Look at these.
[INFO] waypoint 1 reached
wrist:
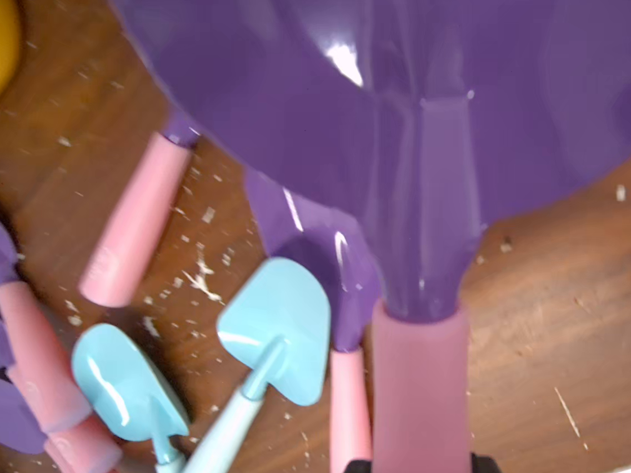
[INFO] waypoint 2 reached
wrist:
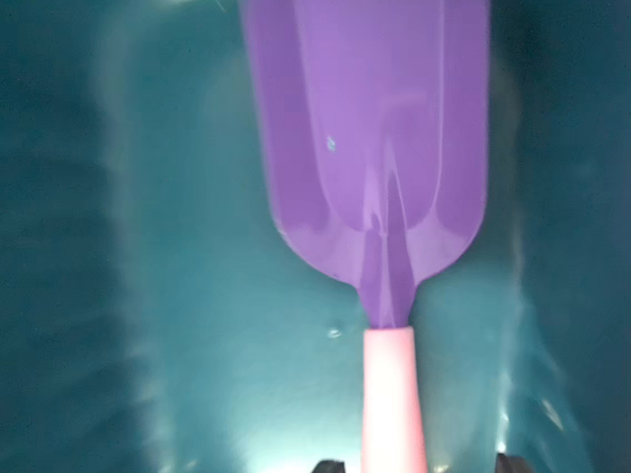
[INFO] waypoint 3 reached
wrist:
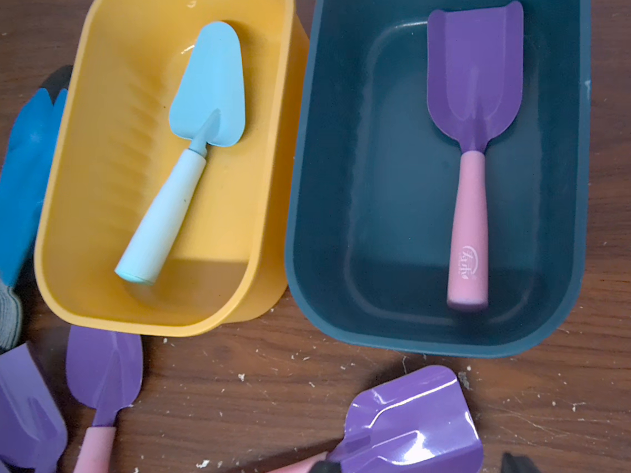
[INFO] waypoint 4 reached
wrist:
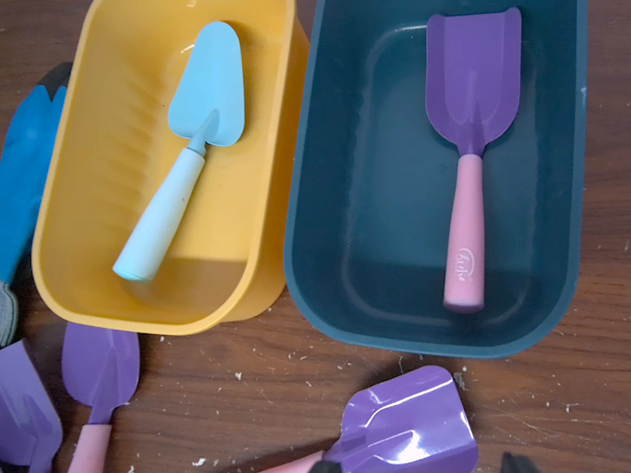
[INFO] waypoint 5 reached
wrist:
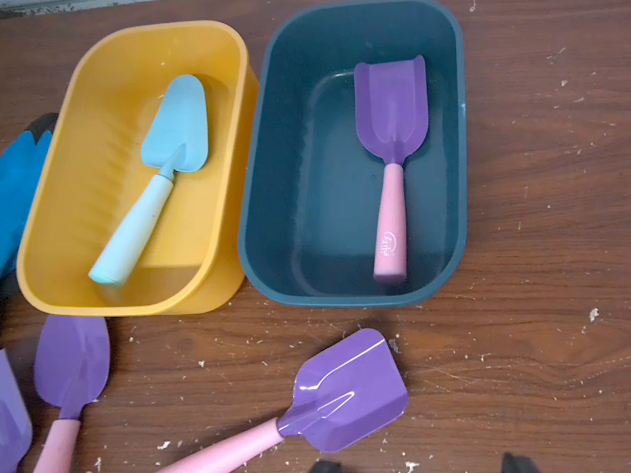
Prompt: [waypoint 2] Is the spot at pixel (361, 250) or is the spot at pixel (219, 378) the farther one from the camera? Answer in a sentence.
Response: Of the spot at pixel (361, 250) and the spot at pixel (219, 378), the one sitting further away is the spot at pixel (219, 378).

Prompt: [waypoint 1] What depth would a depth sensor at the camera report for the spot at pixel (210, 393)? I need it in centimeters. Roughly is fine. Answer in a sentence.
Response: From the lens, the spot at pixel (210, 393) is about 28 centimeters away.

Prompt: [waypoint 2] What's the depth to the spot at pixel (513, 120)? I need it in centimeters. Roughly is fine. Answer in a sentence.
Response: From the lens, the spot at pixel (513, 120) is about 12 centimeters away.

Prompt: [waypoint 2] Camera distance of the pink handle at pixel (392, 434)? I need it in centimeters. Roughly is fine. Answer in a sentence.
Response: The range from the camera to the pink handle at pixel (392, 434) is 11 centimeters.

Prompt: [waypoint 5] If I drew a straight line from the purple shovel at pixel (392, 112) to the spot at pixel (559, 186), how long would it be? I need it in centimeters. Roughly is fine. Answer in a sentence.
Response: The actual distance between the purple shovel at pixel (392, 112) and the spot at pixel (559, 186) is close to 16 centimeters.

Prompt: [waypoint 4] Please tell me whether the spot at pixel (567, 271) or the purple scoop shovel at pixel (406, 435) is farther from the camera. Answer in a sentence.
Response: Comparing how far the spot at pixel (567, 271) and the purple scoop shovel at pixel (406, 435) are from the camera, the farther is the purple scoop shovel at pixel (406, 435).

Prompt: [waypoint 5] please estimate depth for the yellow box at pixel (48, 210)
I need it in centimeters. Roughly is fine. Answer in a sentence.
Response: The yellow box at pixel (48, 210) lies at roughly 37 centimeters from the camera.

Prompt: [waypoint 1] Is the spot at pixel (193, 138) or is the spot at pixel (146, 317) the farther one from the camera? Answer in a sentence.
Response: Of the spot at pixel (193, 138) and the spot at pixel (146, 317), the more remote from the camera is the spot at pixel (146, 317).

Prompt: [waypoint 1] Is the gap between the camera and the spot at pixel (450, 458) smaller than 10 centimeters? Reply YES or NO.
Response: YES

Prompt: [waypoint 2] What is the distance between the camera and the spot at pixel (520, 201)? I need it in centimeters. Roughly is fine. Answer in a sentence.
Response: The range from the camera to the spot at pixel (520, 201) is 12 centimeters.

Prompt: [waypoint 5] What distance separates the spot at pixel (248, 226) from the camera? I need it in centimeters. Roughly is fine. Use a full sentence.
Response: The camera's distance to the spot at pixel (248, 226) comes out to 31 centimeters.

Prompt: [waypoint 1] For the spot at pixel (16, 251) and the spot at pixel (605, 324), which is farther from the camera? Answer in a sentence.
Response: Between the spot at pixel (16, 251) and the spot at pixel (605, 324), the more distant from the lens is the spot at pixel (16, 251).

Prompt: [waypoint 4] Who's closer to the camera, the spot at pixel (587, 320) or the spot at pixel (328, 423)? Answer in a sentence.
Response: Looking at the spot at pixel (587, 320) and the spot at pixel (328, 423), what sits nearer the lens is the spot at pixel (587, 320).

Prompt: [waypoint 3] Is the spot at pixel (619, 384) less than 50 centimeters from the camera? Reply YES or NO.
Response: YES

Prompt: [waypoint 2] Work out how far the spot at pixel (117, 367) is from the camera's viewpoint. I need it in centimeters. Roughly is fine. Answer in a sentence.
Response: The spot at pixel (117, 367) appears at a camera distance of 14 centimeters.

